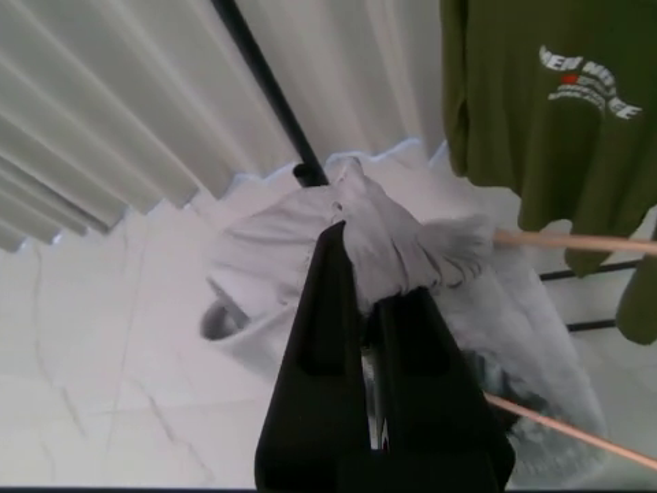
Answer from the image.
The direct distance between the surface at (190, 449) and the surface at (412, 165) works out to 1.13 meters.
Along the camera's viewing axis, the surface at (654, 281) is 0.63 meters out.
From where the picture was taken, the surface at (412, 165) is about 1.50 meters away.
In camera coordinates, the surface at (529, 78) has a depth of 0.58 meters.
